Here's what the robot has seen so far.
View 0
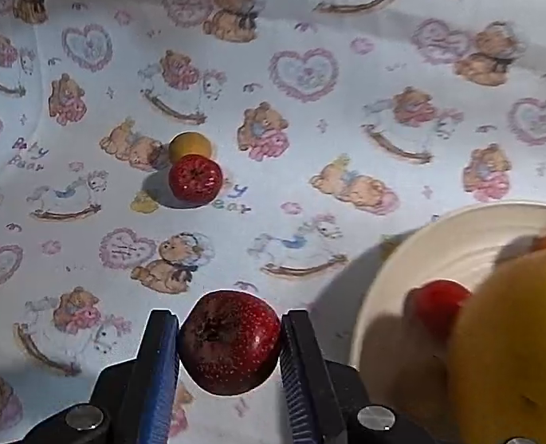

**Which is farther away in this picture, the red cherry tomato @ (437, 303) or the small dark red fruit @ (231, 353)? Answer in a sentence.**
Comparing the red cherry tomato @ (437, 303) with the small dark red fruit @ (231, 353), the object at greater depth is the red cherry tomato.

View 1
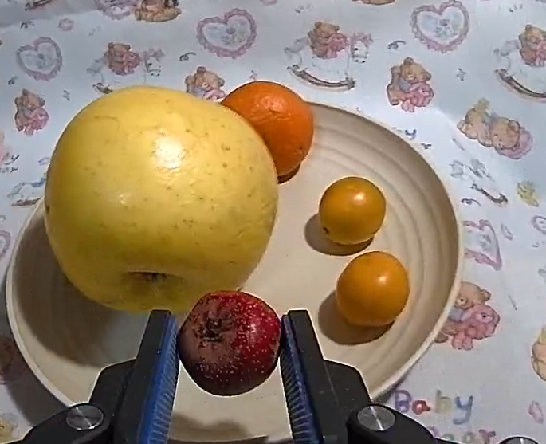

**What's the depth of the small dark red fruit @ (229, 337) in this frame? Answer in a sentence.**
The z-distance from the camera to the small dark red fruit @ (229, 337) is 11.1 cm.

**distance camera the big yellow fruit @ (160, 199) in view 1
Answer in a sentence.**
Relative to the camera, the big yellow fruit @ (160, 199) in view 1 sits at a depth of 14.3 cm.

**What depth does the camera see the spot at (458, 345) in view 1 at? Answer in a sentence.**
From the lens, the spot at (458, 345) in view 1 is about 17.8 cm away.

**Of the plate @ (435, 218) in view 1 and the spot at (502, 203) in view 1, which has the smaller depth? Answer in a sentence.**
Of the two, the plate @ (435, 218) in view 1 and the spot at (502, 203) in view 1, the one nearest the camera is the plate @ (435, 218) in view 1.

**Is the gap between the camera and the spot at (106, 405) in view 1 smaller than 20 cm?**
yes

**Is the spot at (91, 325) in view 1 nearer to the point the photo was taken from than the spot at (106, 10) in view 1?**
yes

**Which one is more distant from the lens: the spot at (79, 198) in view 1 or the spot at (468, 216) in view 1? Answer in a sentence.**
When the spot at (79, 198) in view 1 and the spot at (468, 216) in view 1 are compared by camera distance, the farther is the spot at (468, 216) in view 1.

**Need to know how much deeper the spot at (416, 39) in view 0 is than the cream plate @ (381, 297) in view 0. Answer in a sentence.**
Subtracting the depth of the cream plate @ (381, 297) in view 0 from that of the spot at (416, 39) in view 0 gives 2.9 cm.

